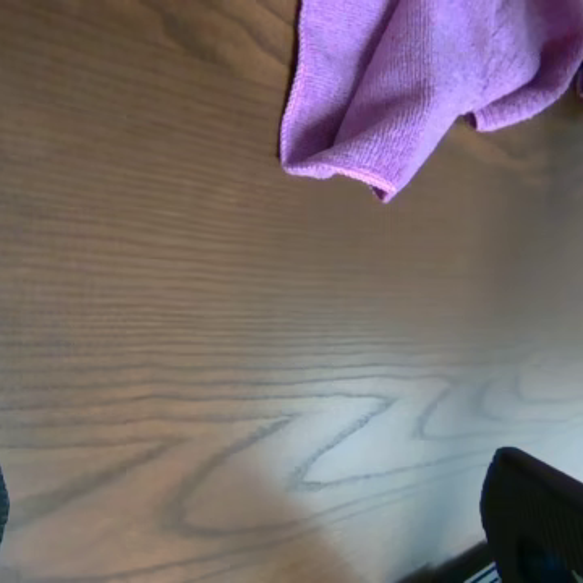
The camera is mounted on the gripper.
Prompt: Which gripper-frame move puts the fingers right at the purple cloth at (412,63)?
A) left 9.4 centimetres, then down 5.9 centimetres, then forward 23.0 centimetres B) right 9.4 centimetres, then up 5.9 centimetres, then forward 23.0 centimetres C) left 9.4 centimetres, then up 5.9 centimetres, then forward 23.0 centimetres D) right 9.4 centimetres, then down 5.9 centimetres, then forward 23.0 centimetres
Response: B)

